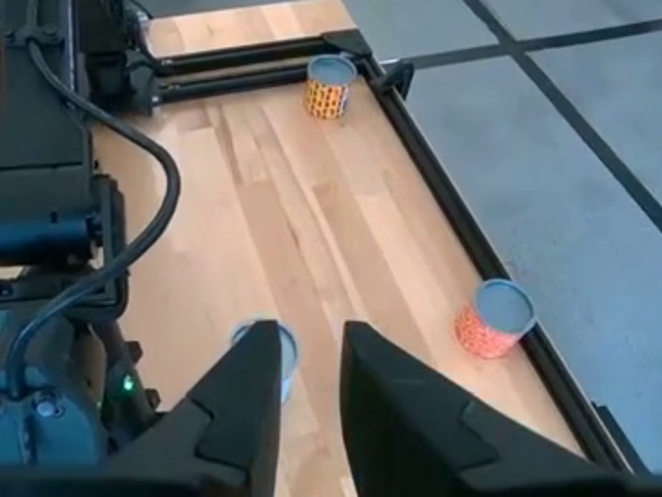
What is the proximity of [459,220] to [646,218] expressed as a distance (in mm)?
1553

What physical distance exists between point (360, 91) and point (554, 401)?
0.490m

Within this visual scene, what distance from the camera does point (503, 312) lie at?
0.621 meters

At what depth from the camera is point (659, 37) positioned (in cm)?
270.8

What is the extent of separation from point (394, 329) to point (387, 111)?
344 millimetres

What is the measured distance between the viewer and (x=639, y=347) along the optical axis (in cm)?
173.9

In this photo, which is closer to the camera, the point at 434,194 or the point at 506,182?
the point at 434,194

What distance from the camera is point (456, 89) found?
229.7 centimetres

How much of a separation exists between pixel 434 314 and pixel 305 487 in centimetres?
23.9

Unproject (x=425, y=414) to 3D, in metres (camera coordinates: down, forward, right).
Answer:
(0.020, 0.074, 0.011)

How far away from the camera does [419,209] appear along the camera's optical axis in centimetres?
75.6

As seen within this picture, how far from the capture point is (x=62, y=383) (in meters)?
0.239

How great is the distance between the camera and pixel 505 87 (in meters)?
2.345

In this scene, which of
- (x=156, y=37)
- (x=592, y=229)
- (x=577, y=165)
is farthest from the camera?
(x=577, y=165)

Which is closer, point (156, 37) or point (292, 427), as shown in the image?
point (292, 427)

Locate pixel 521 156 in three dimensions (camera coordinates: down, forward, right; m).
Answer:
(-0.314, 2.128, 0.641)

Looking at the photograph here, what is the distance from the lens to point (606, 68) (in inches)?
99.14

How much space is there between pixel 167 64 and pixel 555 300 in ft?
4.483

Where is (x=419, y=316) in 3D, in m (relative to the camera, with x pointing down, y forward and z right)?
(0.075, 0.665, 0.095)

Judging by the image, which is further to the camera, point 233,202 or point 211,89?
point 211,89

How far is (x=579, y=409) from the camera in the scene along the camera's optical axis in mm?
616

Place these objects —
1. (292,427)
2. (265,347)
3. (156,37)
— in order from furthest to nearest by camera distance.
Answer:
1. (156,37)
2. (292,427)
3. (265,347)

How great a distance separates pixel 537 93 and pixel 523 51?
0.255 meters
